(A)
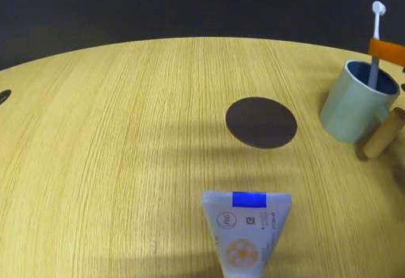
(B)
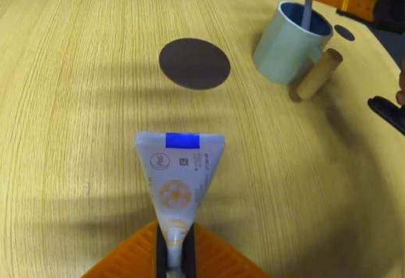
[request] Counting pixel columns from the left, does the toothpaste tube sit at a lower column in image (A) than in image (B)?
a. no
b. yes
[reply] a.
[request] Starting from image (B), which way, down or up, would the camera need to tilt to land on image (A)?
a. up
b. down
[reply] a.
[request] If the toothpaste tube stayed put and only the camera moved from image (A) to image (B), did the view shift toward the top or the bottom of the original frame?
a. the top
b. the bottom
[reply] b.
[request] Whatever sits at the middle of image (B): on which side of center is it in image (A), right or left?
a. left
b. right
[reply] b.
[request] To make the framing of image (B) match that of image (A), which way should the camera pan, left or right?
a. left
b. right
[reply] a.
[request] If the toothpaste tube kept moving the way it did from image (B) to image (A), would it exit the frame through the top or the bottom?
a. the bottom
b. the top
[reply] a.
